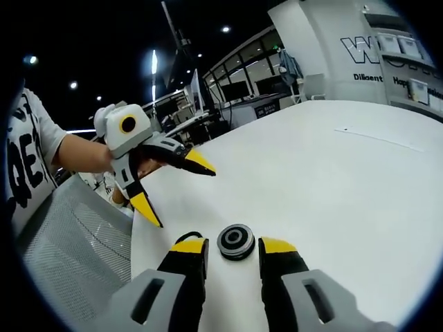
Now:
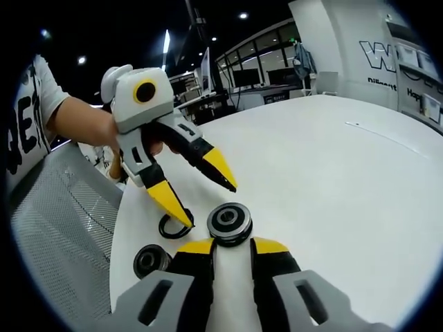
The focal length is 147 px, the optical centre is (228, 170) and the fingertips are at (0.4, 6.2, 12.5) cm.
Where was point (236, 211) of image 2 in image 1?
[240, 231]
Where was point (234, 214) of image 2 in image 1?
[239, 234]
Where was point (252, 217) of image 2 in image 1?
[254, 234]
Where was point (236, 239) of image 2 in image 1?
[242, 254]
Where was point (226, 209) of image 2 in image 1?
[232, 231]
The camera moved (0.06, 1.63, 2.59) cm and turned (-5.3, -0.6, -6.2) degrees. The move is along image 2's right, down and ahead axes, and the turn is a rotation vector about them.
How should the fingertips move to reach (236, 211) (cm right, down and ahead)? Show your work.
Same point in image 1: (240, 231)
Lens distortion: small
Corrected for the turn = (240, 231) rotated by (5.3, 0.6, 6.2) degrees = (235, 217)
Shift in y = 217 - 211 = 6 px, too small to triangulate
Depth ≈ 13.5 cm
Right of the camera = (x - centre x) × depth / focal length = (236 - 228) × 13.5 / 147 = 0.7 cm
Down from the camera = (y - centre y) × depth / focal length = (211 - 170) × 13.5 / 147 = 3.8 cm
Offset = (right, down, depth) - fingertips = (0.7, 3.8, 13.5) - (0.4, 6.2, 12.5) = (0.3, -2.4, 1.0) cm
Between the fingers? no
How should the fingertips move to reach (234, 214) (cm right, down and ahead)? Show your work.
Same point in image 1: (239, 234)
Lens distortion: small
Corrected for the turn = (239, 234) rotated by (5.3, 0.6, 6.2) degrees = (234, 219)
Shift in y = 219 - 214 = 5 px, too small to triangulate
Depth ≈ 13.1 cm
Right of the camera ≈ 0.5 cm
Down from the camera ≈ 4.1 cm
Offset = (right, down, depth) - fingertips = (0.5, 4.1, 13.1) - (0.4, 6.2, 12.5) = (0.1, -2.1, 0.6) cm
Between the fingers? no
